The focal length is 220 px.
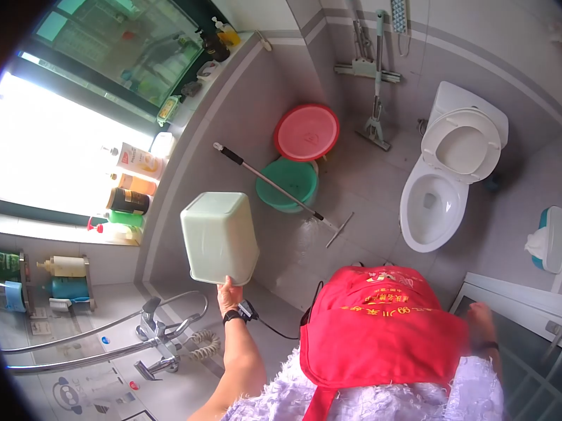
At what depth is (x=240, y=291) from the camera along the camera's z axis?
63.4cm

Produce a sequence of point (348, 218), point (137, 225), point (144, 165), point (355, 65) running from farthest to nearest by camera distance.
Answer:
point (348, 218)
point (355, 65)
point (137, 225)
point (144, 165)

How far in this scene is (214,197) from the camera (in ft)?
2.077

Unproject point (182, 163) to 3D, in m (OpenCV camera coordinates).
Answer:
(-0.403, -0.192, 0.804)

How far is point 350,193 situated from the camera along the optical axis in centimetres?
140.0

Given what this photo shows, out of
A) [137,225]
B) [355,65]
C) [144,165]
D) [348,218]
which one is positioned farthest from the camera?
[348,218]

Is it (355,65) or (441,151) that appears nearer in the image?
(441,151)

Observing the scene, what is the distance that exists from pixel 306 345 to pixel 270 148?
44.16 inches

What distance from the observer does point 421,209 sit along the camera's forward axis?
1.035m

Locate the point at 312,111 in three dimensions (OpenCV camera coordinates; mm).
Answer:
(195, -660, 1315)

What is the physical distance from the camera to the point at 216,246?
1.943ft

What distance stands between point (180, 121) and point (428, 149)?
1073 mm

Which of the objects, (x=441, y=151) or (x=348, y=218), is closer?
(x=441, y=151)

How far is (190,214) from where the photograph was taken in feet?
1.903

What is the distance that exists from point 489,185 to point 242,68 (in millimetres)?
1579

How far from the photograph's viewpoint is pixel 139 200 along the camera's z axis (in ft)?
2.378

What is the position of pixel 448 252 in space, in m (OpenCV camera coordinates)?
(1.097, 0.270, 1.093)

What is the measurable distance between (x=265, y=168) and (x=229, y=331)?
1024 mm

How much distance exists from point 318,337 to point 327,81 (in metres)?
1.354

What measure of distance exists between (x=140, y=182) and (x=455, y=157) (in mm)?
1285

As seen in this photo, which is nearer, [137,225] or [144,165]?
[144,165]

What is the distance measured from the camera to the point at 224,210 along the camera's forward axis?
1.925ft

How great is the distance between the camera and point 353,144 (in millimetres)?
1414
